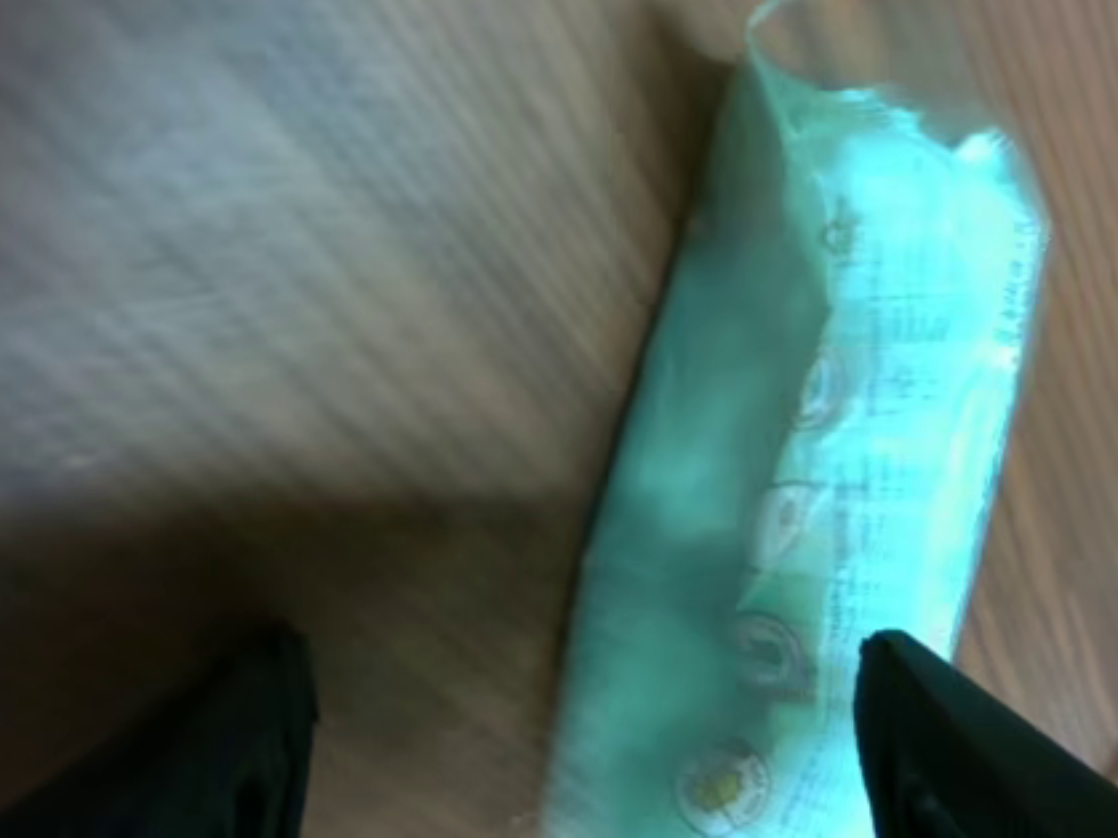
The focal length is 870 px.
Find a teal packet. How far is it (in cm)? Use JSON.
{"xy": [788, 527], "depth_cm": 11.0}
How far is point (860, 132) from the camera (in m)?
0.107
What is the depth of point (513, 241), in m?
0.106
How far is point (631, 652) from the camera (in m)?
0.120
